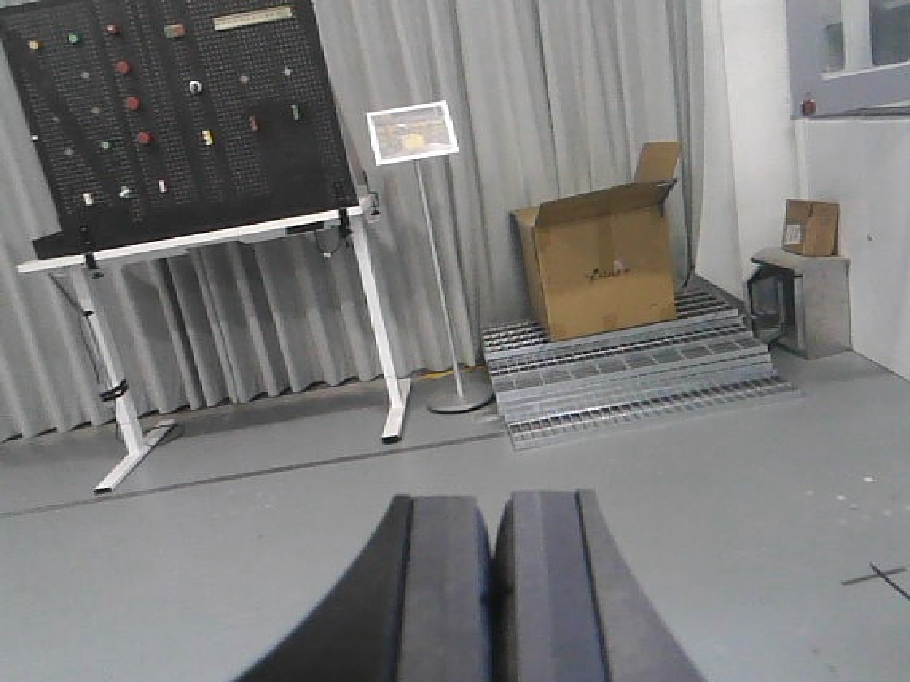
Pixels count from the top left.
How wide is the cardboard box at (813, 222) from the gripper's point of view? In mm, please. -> around 200 millimetres
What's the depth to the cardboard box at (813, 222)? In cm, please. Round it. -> around 287 centimetres
